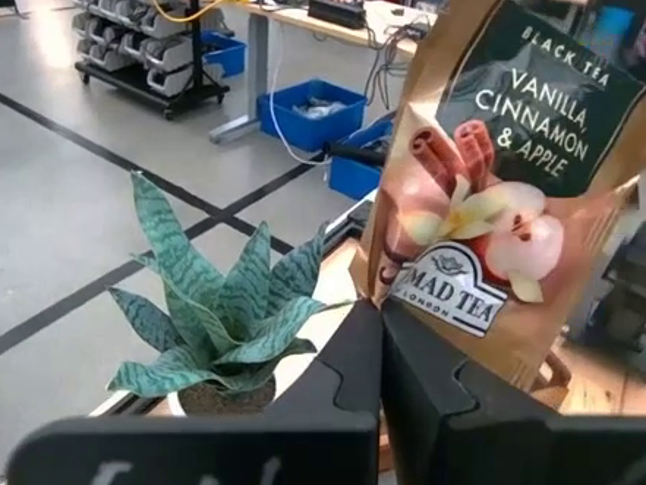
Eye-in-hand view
What's the depth to the surface at (30, 125)? 2.64 metres.
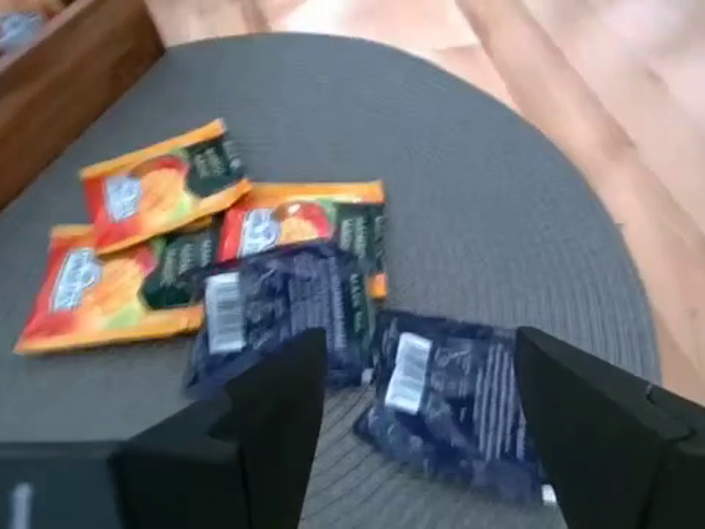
What's the depth to the surface at (159, 168)? 0.25 metres.
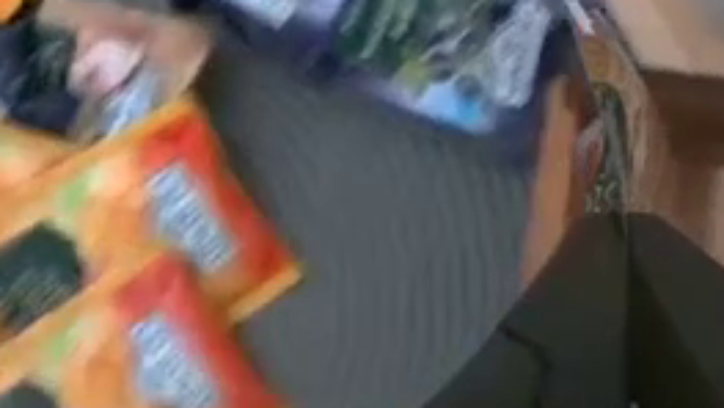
What's the depth to the surface at (20, 103)? 0.29 metres.
